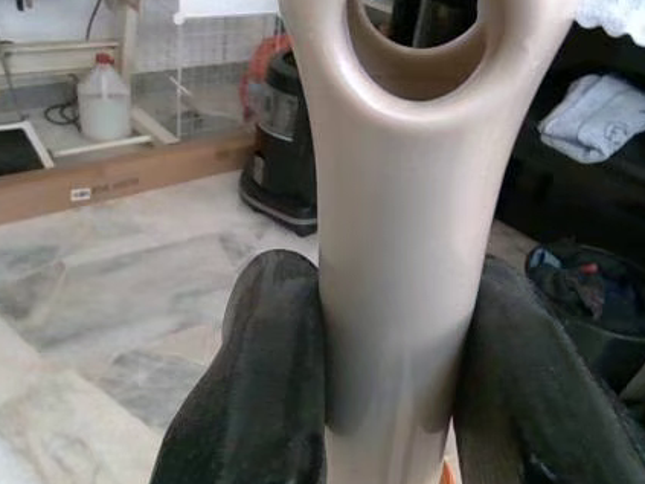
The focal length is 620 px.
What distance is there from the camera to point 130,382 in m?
1.12

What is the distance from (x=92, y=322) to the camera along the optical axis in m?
1.23

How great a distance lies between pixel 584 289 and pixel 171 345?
77.0cm

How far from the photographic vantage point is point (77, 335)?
119.5cm

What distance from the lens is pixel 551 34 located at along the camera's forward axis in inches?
2.44

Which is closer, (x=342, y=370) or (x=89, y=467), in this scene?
(x=342, y=370)

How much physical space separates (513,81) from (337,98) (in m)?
0.02

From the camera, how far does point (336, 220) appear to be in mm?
73

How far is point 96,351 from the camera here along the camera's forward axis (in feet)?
3.82

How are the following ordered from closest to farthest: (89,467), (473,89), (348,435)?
(473,89) → (348,435) → (89,467)

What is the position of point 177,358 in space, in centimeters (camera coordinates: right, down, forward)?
(-27.3, 22.0, 118.2)

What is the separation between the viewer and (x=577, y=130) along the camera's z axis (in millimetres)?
1161

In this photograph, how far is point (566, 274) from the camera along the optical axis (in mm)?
1109

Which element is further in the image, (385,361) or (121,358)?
(121,358)

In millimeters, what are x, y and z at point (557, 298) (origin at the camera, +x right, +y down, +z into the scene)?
(409, 99, 1071)

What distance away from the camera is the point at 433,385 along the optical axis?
86mm

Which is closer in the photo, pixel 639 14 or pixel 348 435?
pixel 348 435

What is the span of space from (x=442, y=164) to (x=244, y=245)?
4.818 feet

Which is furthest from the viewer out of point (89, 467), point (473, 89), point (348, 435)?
point (89, 467)

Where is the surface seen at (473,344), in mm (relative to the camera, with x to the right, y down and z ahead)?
(21, 14, 86)

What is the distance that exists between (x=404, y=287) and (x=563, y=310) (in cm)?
106.1

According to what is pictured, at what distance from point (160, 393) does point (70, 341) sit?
215mm
